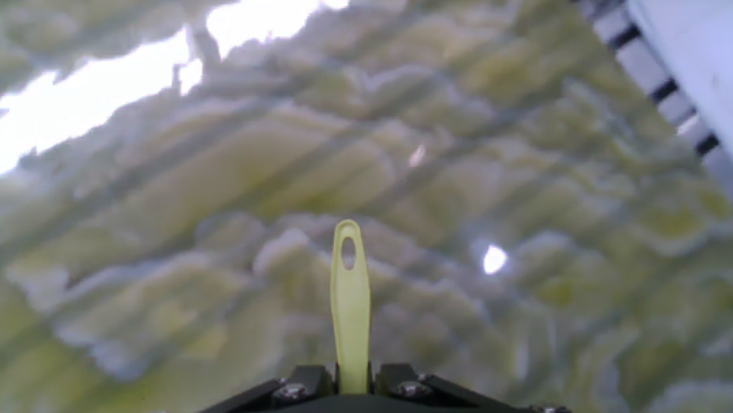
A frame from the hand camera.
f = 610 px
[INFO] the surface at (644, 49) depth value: 0.366 m
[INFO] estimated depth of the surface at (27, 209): 0.294 m
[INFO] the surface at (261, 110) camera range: 0.322 m
